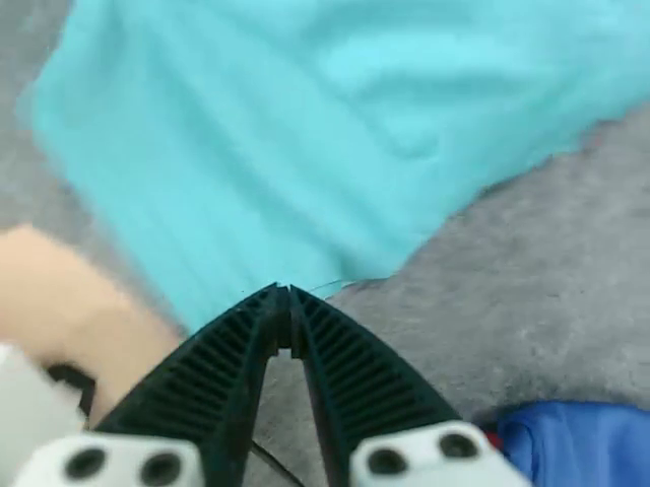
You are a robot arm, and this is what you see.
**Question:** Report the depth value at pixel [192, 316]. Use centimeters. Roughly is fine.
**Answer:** 18 cm

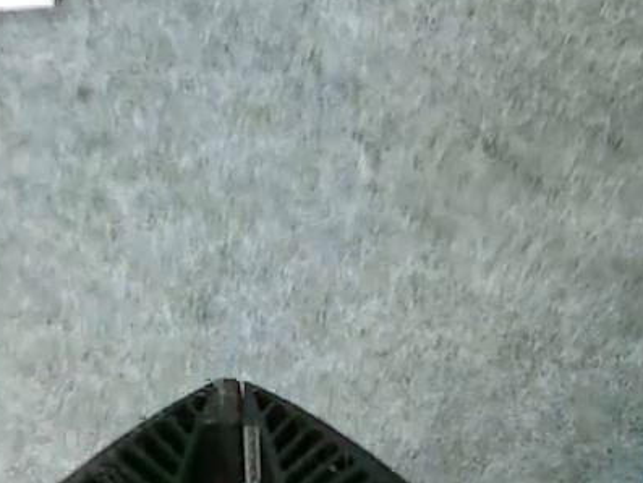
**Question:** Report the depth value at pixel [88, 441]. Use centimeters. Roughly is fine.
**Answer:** 22 cm

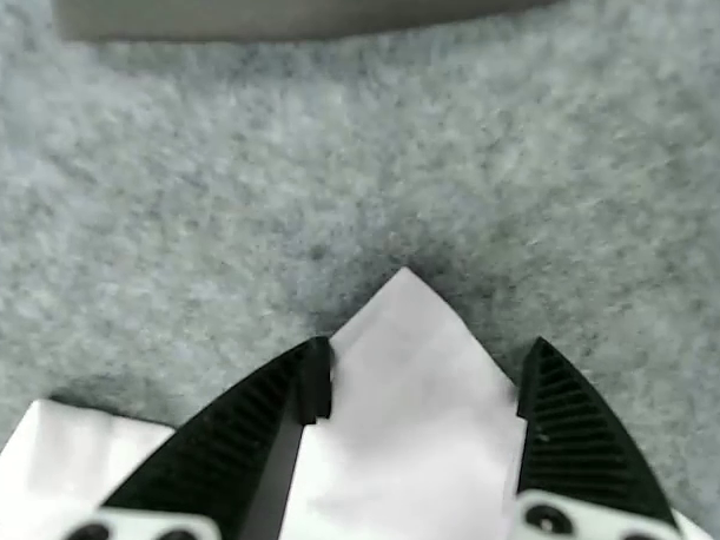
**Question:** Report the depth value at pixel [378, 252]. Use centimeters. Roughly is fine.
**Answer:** 11 cm

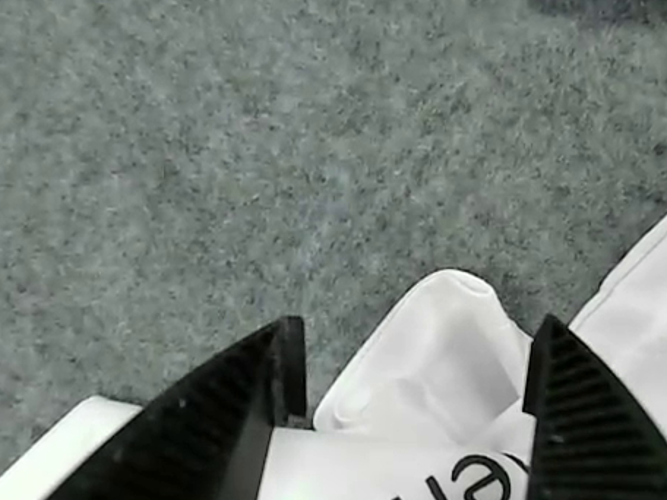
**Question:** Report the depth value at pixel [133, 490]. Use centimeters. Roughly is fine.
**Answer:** 9 cm

